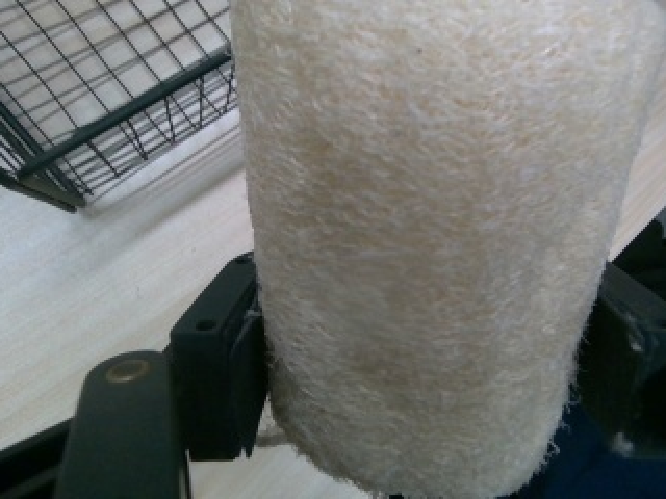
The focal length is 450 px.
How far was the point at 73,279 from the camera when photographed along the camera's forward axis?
0.201 m

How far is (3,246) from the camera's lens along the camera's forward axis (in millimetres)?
194

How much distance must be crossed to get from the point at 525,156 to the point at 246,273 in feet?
0.191

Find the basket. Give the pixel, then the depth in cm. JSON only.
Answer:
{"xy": [63, 115], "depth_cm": 20.0}

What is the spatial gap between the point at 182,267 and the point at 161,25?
0.110 m

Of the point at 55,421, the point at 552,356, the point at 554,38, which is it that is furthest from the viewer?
the point at 55,421

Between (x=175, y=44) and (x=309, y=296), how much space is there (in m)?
0.194

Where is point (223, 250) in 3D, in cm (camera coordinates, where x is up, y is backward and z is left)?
(0.0, -21.8, 5.1)

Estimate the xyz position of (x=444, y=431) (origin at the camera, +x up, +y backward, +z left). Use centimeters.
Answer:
(-2.6, -6.4, -1.6)

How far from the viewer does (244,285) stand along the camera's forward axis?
0.276ft

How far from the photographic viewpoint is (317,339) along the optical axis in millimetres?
64

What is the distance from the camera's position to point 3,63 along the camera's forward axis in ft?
0.636

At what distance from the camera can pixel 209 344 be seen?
0.069 meters

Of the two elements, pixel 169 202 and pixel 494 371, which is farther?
pixel 169 202

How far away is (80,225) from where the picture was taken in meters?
0.202

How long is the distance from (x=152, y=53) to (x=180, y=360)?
185 millimetres

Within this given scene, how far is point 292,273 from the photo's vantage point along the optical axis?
0.061 metres

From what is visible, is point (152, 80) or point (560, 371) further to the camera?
point (152, 80)

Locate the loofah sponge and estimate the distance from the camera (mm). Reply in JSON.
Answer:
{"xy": [429, 240], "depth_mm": 51}
